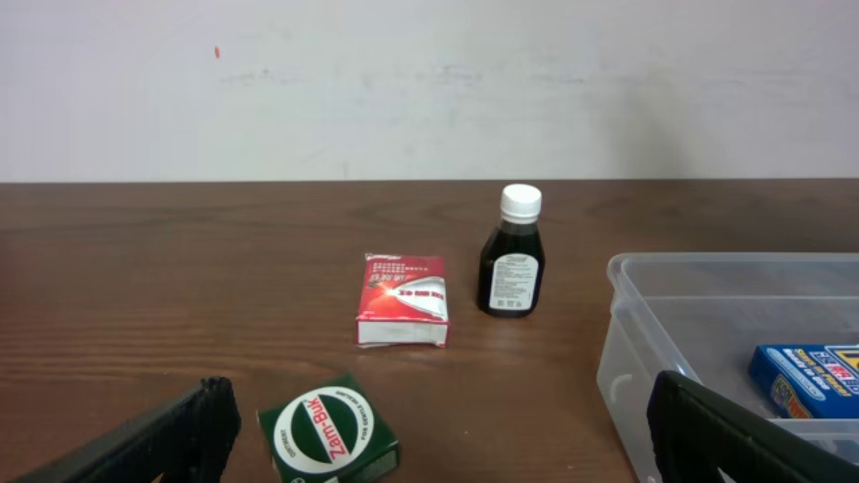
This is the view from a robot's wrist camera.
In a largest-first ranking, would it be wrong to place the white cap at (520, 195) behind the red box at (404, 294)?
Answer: no
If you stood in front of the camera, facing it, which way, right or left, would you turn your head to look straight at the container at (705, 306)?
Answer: left
